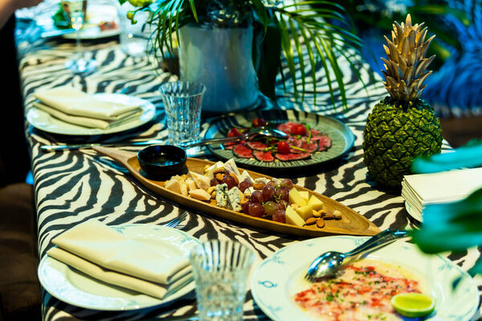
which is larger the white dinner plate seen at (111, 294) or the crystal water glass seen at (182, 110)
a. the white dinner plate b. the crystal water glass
a
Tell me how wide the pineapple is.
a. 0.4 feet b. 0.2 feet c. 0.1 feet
a
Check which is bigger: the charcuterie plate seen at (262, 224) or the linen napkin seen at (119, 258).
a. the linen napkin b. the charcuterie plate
b
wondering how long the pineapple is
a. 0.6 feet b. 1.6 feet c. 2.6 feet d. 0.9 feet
d
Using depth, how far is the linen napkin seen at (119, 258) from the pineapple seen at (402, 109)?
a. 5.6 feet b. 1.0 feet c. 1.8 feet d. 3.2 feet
c
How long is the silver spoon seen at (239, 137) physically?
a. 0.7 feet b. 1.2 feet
a
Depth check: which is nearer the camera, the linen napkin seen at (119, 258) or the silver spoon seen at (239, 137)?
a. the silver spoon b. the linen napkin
b
